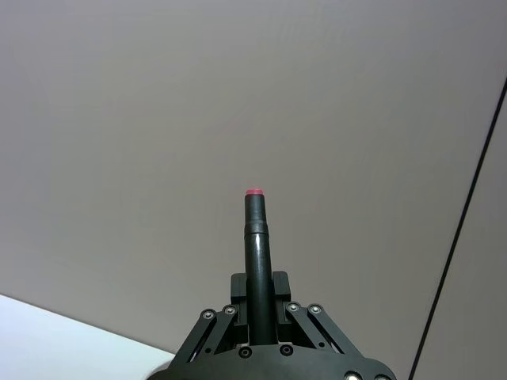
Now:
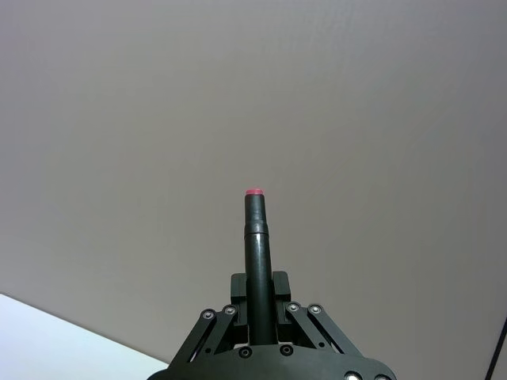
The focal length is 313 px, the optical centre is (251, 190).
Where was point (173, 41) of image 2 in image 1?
[142, 53]
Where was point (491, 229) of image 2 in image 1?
[424, 218]
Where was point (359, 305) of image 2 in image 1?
[316, 287]
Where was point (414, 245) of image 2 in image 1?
[361, 234]
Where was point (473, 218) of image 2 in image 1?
[409, 210]
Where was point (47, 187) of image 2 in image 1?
[29, 191]
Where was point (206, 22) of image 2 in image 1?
[171, 35]
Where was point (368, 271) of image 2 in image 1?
[323, 258]
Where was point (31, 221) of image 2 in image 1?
[16, 223]
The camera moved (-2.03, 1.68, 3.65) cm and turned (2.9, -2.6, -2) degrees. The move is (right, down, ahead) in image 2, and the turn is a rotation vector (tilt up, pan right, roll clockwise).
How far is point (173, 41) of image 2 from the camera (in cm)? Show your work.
Match in image 1: (142, 53)
Lens distortion: small
Corrected for the turn = (142, 53) rotated by (-2.9, 2.6, 2) degrees = (164, 70)
Shift in y = 70 - 41 = 29 px
Pixels from centre = 70 - 190 = -120 px
Depth = (focal length × move down - pixels from centre × move ahead) / shift = (313 × 1.68 - (-120) × 3.65) / 29 = (525.84 - (-438)) / 29 = 963.84 / 29 = 33.2 cm
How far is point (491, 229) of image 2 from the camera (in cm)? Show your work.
Match in image 1: (424, 218)
Lens distortion: small
Corrected for the turn = (424, 218) rotated by (-2.9, 2.6, 2) degrees = (443, 242)
Shift in x = 443 - 491 = -48 px
Pixels from centre = 443 - 251 = 192 px
Depth = (focal length × move right - pixels from centre × move ahead) / shift = (313 × (-2.03) - 192 × 3.65) / (-48) = (-635.39 - 700.8) / (-48) = -1336.19 / (-48) = 27.8 cm
